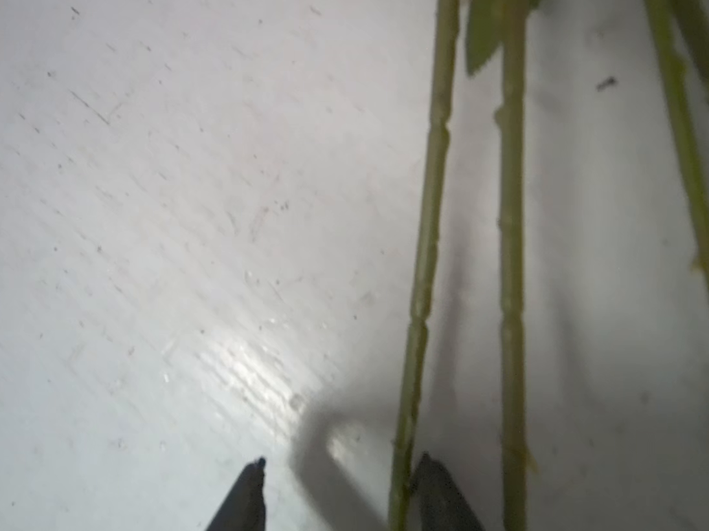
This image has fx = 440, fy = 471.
> Let me know the depth of the long green stem located at (395, 520).
~100 mm.
> how much to nudge the hand left or right for the long green stem located at (395, 520)
Right by 13 mm.
> How big a vertical shift, in the gripper's own frame, aims the gripper at the long green stem located at (395, 520)?
Down by 12 mm.
